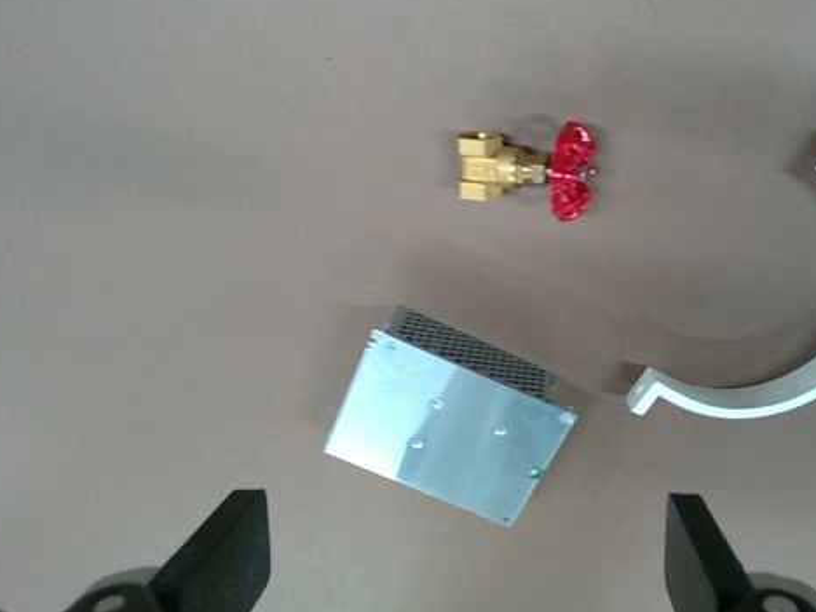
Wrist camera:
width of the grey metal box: 129 mm
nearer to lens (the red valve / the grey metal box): The red valve
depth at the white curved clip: 401 mm
